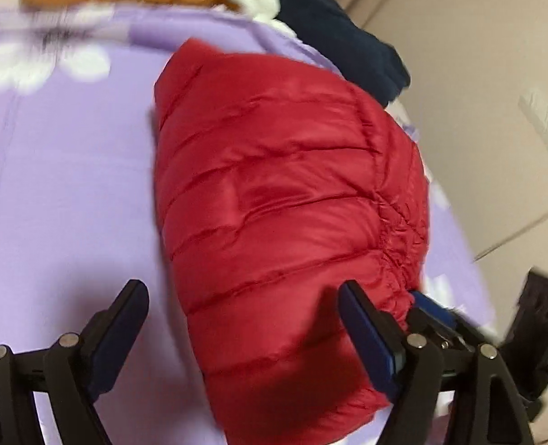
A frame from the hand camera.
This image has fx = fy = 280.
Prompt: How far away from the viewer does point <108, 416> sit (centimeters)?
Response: 14.2 cm

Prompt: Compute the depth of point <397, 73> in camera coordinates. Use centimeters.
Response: 55.1 cm

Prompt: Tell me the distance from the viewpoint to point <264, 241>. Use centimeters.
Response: 14.6 cm

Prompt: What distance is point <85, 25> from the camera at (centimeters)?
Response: 28.8 cm

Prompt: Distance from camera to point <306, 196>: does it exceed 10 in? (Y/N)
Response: N

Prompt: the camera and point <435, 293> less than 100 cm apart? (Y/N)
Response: Y

